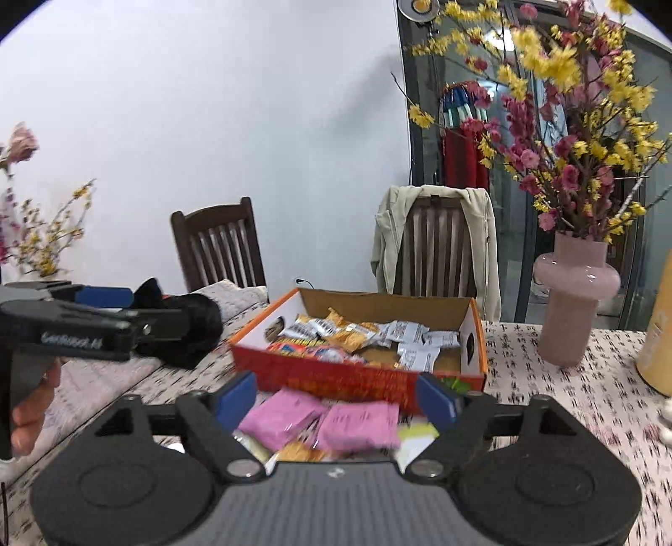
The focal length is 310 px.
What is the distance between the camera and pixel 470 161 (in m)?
1.120

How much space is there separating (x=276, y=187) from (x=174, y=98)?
70.4 cm

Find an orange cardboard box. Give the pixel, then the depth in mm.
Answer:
[336, 380], 353 mm

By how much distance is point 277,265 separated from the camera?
4.887 feet

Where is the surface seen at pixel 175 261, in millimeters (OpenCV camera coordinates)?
(-516, -132, 896)

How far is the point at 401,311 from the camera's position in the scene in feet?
1.730

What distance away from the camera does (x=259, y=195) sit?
129.1cm

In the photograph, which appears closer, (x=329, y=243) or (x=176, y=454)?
(x=176, y=454)

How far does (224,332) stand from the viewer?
576 millimetres

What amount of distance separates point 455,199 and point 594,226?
875 millimetres

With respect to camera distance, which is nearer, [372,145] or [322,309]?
[322,309]

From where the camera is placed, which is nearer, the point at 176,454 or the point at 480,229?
the point at 176,454

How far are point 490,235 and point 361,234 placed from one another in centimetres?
88.4

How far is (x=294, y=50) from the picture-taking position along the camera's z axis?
1343 mm

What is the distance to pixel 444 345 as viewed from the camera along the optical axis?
1.460 ft

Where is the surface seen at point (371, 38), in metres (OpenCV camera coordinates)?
(0.208, -1.597, 1.376)

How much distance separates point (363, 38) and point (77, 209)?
181.5 centimetres

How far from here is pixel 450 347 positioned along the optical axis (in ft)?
1.454
